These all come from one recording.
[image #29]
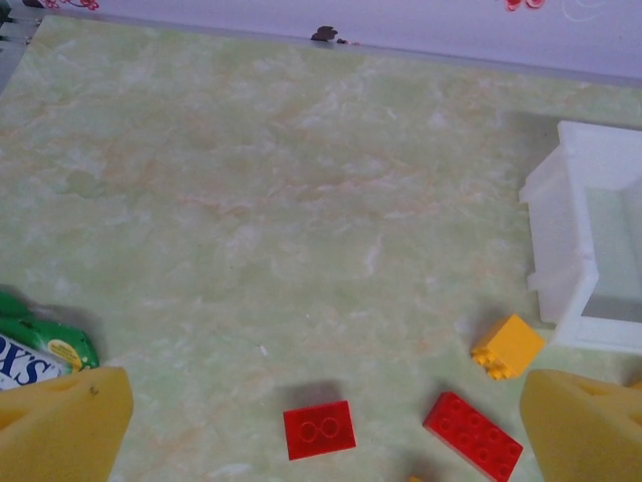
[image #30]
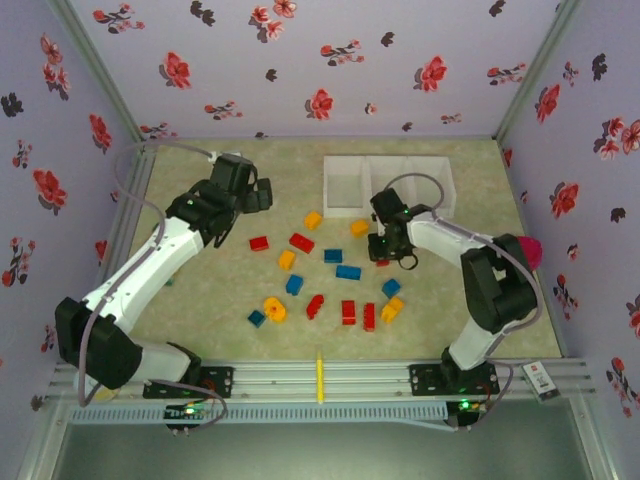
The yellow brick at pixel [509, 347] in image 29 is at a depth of 11.9 inches.
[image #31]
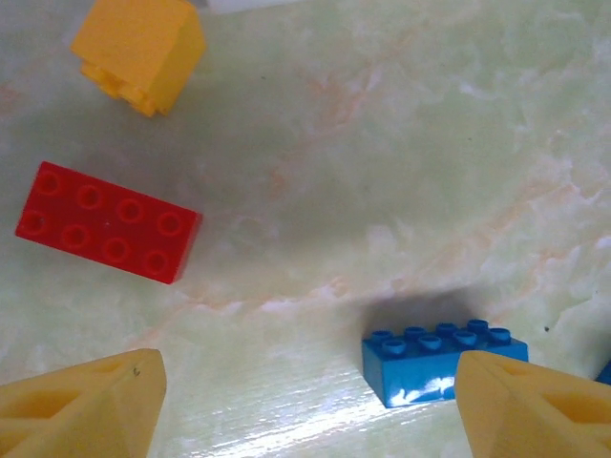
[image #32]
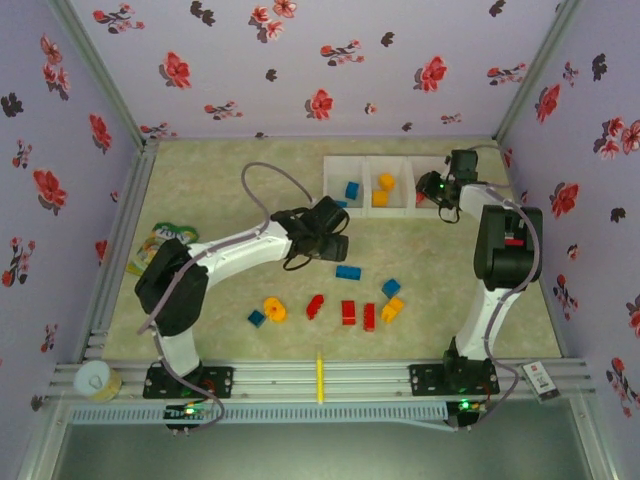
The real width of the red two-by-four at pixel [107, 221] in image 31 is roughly 1.2 inches.
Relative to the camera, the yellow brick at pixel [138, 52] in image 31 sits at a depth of 5.5 inches.
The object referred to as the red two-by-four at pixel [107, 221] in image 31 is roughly 2.5 inches long.
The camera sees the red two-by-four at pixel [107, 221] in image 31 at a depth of 5.8 inches.
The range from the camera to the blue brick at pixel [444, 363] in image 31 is 6.0 inches.
